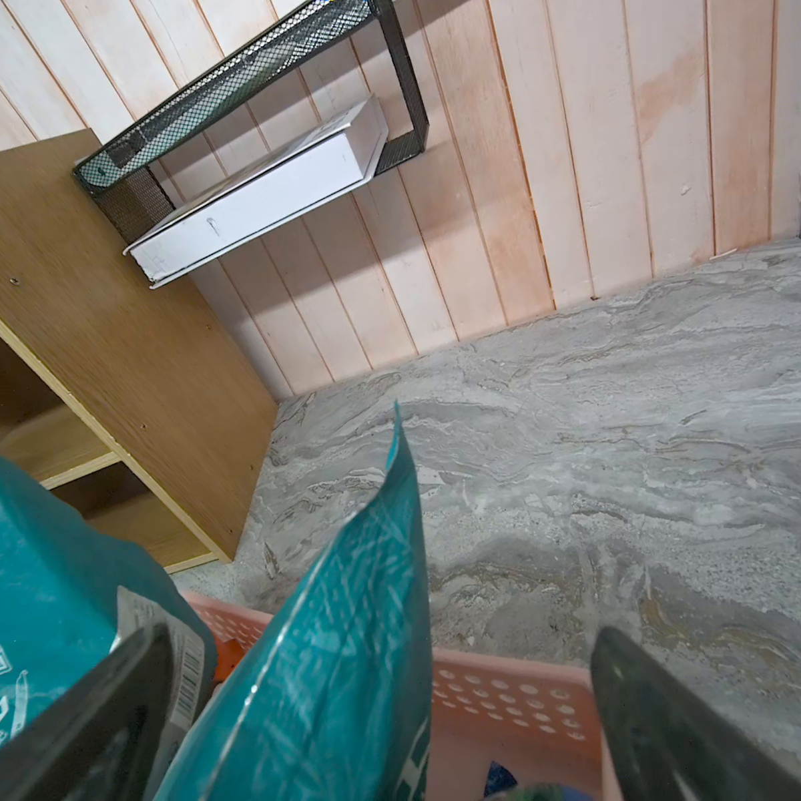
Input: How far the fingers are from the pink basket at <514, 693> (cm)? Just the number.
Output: 19
